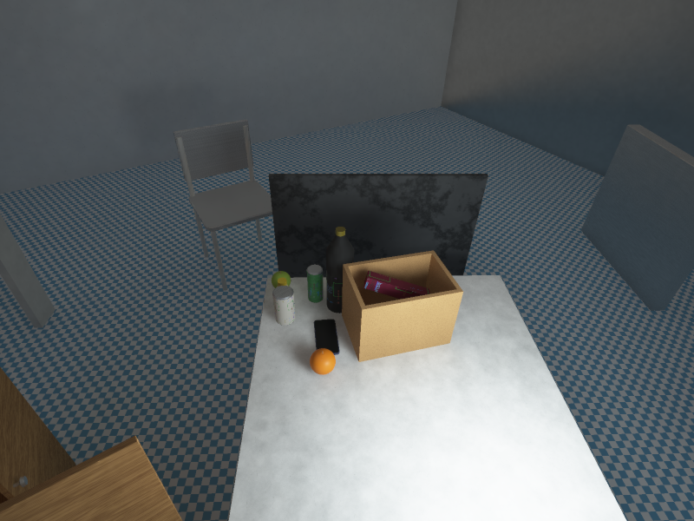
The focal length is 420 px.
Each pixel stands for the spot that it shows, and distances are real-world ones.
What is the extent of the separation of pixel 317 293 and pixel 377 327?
0.31 metres

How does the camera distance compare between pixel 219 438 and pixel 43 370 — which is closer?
pixel 219 438

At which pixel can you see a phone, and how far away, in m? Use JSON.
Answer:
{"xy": [326, 335], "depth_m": 1.317}

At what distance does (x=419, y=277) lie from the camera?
136.8 cm

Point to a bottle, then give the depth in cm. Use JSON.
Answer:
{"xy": [335, 268], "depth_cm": 129.1}

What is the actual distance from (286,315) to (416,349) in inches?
16.61

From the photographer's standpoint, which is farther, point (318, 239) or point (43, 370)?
point (43, 370)

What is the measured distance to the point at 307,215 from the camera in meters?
1.80

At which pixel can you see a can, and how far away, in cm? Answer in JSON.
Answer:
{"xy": [284, 305], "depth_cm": 129.7}

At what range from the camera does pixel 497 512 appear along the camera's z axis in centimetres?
92.9

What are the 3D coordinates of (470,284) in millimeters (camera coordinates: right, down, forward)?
(457, 88, 1539)

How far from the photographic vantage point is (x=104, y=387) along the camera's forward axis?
1.98 metres

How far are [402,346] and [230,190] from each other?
5.643 ft

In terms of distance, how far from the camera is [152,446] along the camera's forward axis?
5.756 ft

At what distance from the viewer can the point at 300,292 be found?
1.49 metres

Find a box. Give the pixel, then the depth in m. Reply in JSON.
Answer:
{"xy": [393, 286], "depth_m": 1.216}

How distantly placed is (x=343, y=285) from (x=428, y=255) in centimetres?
28.5

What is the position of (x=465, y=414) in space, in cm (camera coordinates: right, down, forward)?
(31.8, 41.4, 111.8)

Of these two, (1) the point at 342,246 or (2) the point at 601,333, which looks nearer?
(1) the point at 342,246

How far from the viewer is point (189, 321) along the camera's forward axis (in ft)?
7.61

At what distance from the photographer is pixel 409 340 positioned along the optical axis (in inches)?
49.19
